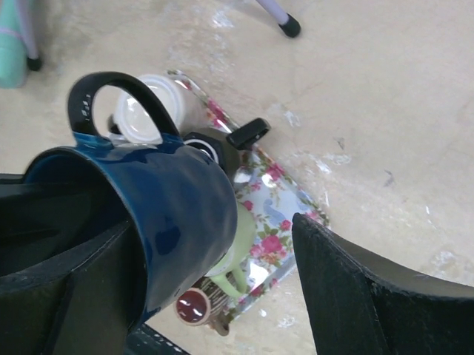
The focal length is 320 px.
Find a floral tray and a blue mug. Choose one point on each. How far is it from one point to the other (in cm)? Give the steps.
Floral tray: at (272, 196), depth ≈ 40.8 cm
Blue mug: at (171, 195), depth ≈ 13.9 cm
Gap across the image ≈ 8.8 cm
Depth gap = 40.8 - 13.9 = 26.9 cm
Straight-line distance = √(gap across the image² + depth gap²) = √(8.8² + 26.9²) = 28.3 cm
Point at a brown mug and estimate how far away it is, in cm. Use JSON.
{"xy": [199, 305], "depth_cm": 33.9}
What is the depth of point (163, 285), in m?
0.129
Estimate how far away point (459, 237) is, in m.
0.367
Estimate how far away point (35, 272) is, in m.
0.081
